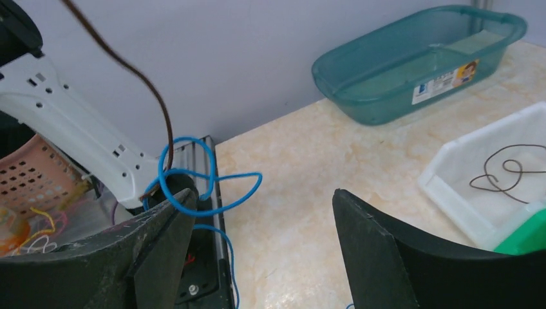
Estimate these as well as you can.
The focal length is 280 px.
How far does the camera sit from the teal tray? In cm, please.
about 65.6 centimetres
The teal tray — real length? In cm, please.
about 36.9 centimetres
